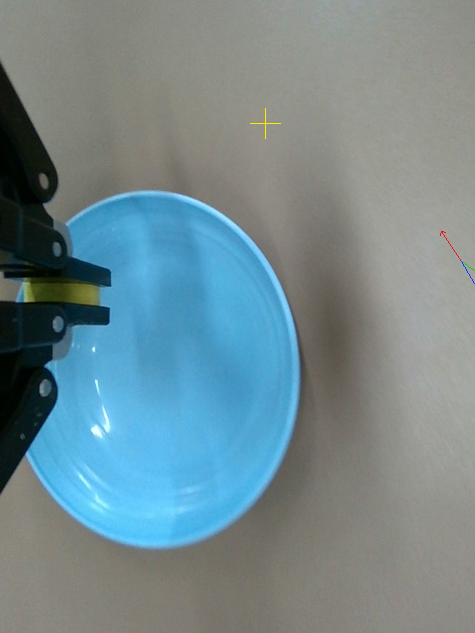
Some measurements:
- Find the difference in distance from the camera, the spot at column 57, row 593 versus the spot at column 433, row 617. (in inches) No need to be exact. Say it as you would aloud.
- four inches
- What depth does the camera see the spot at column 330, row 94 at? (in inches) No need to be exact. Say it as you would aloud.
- eight inches
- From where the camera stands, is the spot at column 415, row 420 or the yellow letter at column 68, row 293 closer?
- the yellow letter at column 68, row 293
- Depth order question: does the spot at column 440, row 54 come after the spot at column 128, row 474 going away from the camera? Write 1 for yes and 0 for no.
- 0
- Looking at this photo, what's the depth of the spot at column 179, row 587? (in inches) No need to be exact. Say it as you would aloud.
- nine inches
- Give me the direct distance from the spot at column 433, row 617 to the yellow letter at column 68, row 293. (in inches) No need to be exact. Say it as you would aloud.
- eight inches
